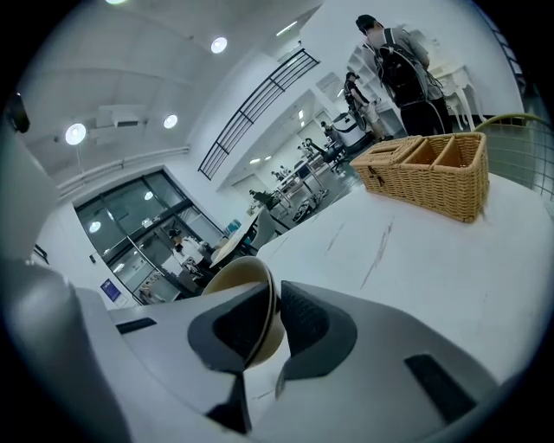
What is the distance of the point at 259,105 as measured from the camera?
3642mm

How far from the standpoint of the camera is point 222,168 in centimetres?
496.9

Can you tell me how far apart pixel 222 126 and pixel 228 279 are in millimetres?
5767

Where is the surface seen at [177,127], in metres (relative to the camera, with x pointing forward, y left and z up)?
(4.048, 4.192, 3.866)

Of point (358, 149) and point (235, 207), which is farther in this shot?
point (235, 207)

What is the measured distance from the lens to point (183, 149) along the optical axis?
4626 millimetres

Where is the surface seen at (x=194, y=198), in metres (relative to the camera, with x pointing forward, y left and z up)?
(4.532, 3.201, 0.792)

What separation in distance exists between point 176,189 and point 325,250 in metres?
6.031

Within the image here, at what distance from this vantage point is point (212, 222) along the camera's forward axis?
4.946 metres

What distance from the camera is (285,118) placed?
407.5 cm

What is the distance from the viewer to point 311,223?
459 millimetres

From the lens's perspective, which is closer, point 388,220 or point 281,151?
point 388,220

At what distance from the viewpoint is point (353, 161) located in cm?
33.5

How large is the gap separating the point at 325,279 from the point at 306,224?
25.9cm

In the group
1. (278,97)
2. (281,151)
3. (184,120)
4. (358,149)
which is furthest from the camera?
(281,151)

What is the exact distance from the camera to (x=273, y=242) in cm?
55.5

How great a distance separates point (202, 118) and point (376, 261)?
21.451 feet
